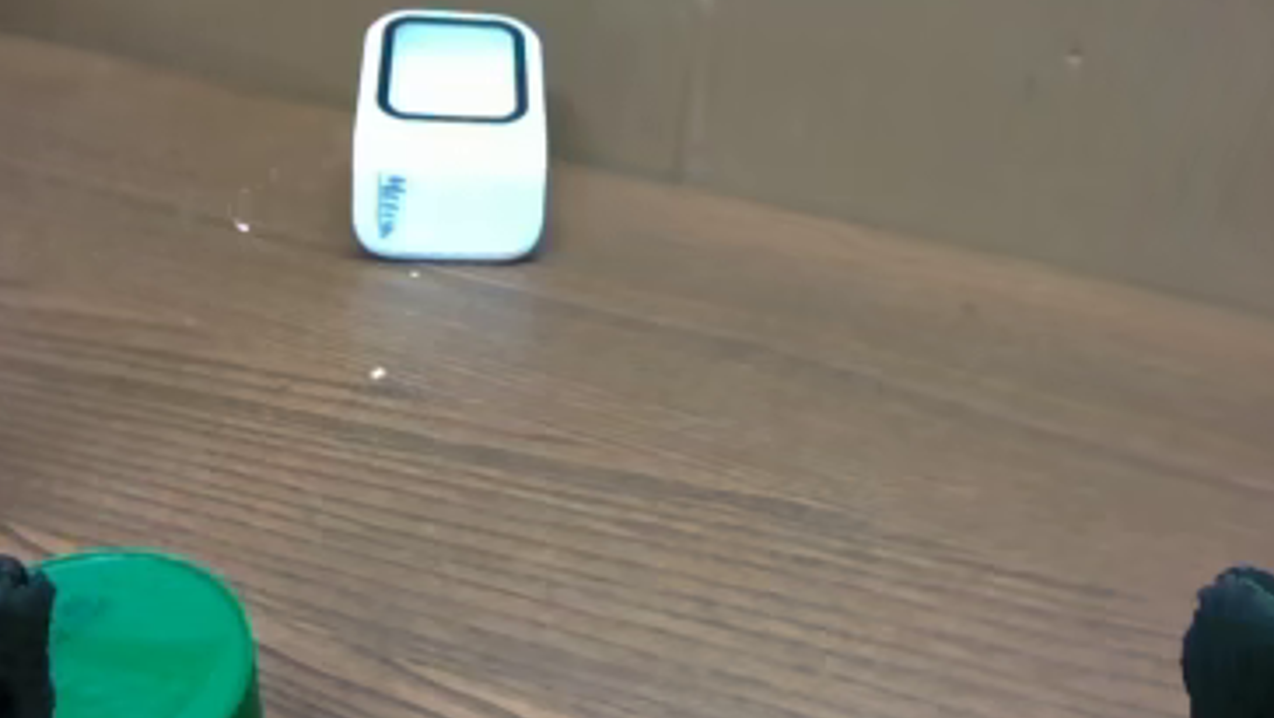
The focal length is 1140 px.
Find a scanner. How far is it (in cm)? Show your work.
Location: (453, 134)
Endpoints: (351, 136), (547, 136)
Apparent span = 547 − 351 = 196 px
Real span ≈ 9.0 cm
Distance from the camera = focal length × real span / apparent span = 1140 × 9.0 / 196 = 52.3 cm
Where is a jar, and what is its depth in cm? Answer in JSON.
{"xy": [138, 684], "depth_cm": 20.3}
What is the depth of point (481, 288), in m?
0.52
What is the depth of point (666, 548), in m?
0.38
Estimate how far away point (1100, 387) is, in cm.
50.4
